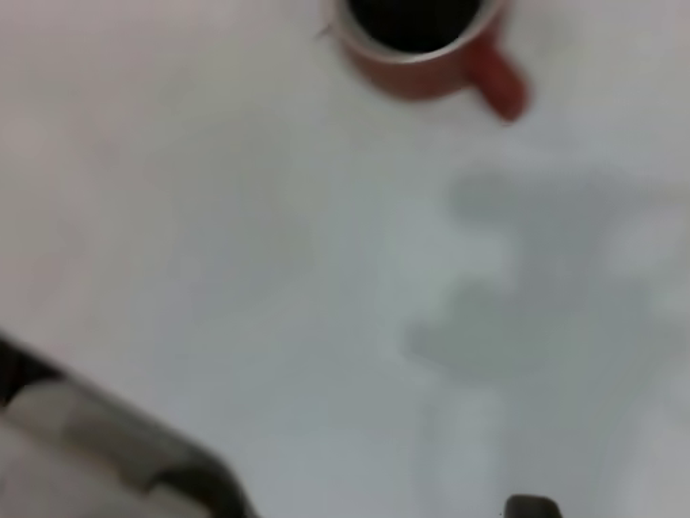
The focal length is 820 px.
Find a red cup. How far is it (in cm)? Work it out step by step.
Pixel: (471, 61)
Edges: (349, 57), (506, 57)
Span in pixels = 506 - 349 = 157 px
Actual span ≈ 7.7 cm
Distance from the camera = focal length * actual span / span in pixels = 820 * 7.7 / 157 = 40.2 cm
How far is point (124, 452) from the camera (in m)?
0.52
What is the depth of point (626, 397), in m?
0.49
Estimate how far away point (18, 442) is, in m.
0.51
